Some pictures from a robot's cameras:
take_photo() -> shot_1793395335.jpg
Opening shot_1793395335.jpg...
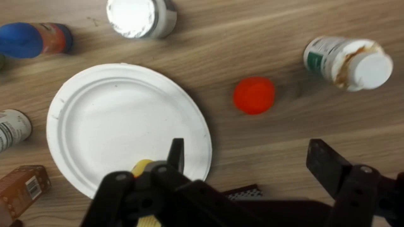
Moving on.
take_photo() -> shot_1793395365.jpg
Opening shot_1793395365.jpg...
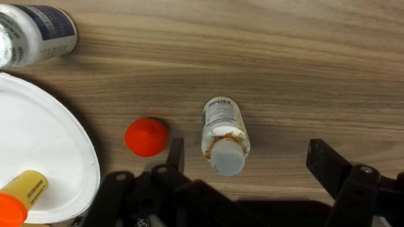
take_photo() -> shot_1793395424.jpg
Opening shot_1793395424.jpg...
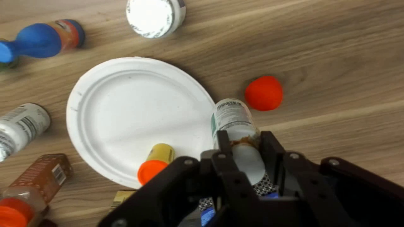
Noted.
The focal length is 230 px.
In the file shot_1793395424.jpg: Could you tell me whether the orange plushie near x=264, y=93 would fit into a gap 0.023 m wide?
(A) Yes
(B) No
B
